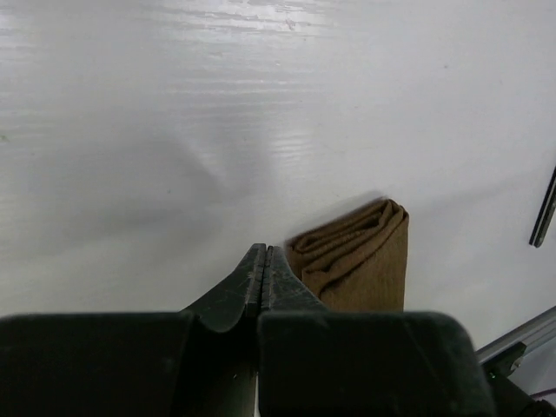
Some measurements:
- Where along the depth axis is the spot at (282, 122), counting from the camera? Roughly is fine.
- About 17 centimeters
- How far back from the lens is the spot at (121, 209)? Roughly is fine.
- About 15 centimeters
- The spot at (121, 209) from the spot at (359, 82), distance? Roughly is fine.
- About 14 centimeters
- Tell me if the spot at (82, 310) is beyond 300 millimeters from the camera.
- No
